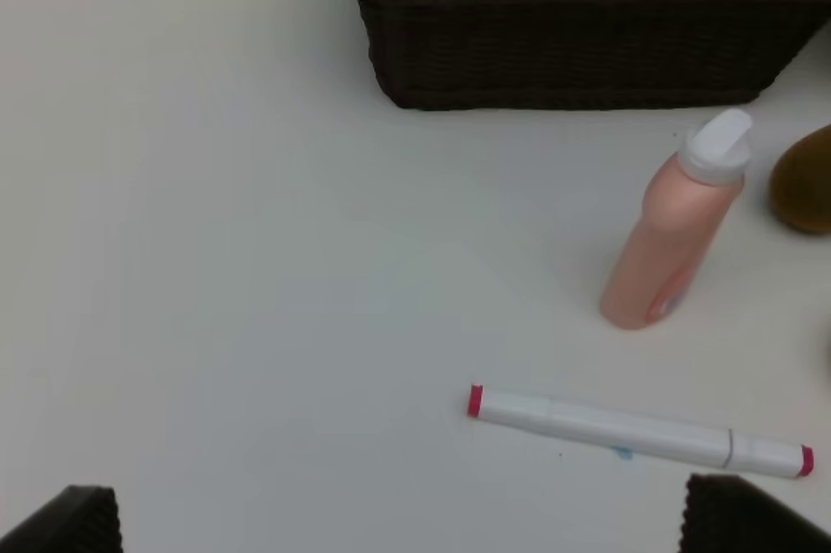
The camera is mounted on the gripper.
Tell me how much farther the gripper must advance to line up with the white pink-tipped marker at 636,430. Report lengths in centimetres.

25.4 cm.

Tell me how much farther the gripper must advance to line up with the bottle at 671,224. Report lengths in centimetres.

26.6 cm.

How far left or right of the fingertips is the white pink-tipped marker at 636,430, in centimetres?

Right by 12.1 cm.

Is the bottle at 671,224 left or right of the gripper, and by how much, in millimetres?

Right by 128 mm.

